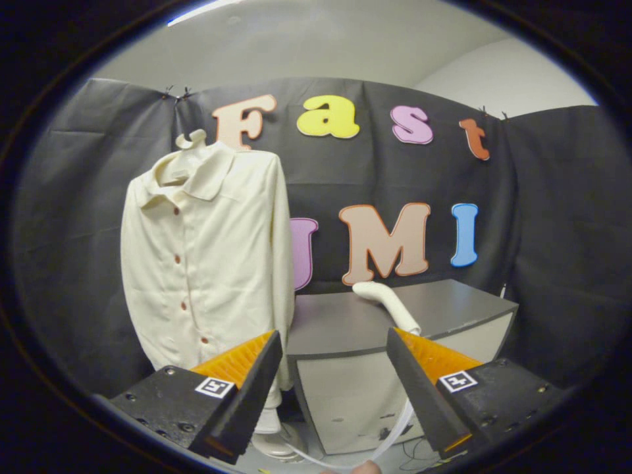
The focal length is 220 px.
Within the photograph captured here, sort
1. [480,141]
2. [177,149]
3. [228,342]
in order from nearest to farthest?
[228,342]
[177,149]
[480,141]

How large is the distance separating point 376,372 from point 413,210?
0.646 metres

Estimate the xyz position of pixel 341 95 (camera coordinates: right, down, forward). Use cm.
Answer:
(8.5, -67.3, 69.9)

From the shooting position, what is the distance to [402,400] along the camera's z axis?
317mm

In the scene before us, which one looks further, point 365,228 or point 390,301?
point 365,228

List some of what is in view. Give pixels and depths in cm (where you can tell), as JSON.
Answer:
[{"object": "grey cabinet", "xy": [344, 394], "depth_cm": 30.5}, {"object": "cream button-up shirt", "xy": [206, 257], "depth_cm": 34.8}, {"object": "black cloth wall", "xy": [555, 230]}]

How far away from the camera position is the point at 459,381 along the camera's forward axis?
0.180ft

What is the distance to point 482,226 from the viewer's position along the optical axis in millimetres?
768

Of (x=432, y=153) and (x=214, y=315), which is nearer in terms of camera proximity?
(x=214, y=315)

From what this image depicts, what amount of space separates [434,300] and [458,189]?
1.928 ft

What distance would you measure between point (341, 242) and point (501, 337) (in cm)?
61.8

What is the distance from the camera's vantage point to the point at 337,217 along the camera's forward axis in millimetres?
731

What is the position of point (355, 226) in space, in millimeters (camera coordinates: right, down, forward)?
(135, -41, 736)

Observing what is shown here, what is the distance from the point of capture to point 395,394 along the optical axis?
0.313m

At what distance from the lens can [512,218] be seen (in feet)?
2.566

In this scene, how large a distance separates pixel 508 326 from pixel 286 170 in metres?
0.866

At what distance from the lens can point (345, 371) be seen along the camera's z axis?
303mm

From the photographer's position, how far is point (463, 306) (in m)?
0.403
